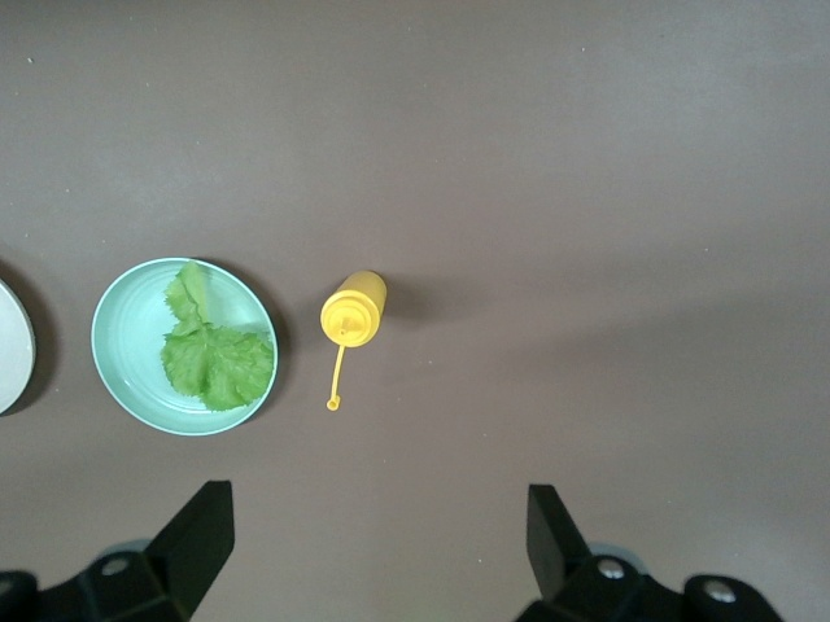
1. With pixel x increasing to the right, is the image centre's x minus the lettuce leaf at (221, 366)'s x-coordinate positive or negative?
positive
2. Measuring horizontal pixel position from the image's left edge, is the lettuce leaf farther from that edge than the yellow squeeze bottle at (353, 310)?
no
